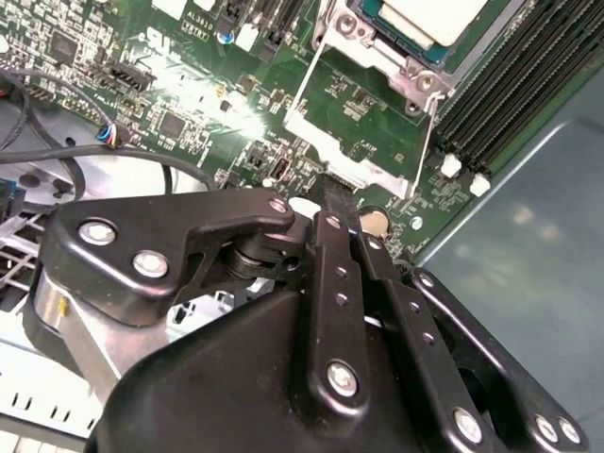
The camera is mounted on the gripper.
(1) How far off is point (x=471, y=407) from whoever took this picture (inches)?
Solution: I'd say 2.8 inches.
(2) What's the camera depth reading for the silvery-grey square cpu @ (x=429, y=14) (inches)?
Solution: 6.3 inches from the camera.
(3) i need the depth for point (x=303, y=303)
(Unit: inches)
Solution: About 3.3 inches from the camera.
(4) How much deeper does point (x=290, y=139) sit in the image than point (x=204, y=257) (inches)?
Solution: Point (x=290, y=139) is 4.0 inches farther back.
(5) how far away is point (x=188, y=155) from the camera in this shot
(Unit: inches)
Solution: It's about 8.0 inches away.
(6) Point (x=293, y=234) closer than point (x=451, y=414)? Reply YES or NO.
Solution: NO.
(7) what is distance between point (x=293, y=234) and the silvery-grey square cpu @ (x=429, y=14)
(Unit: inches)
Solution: About 4.6 inches.
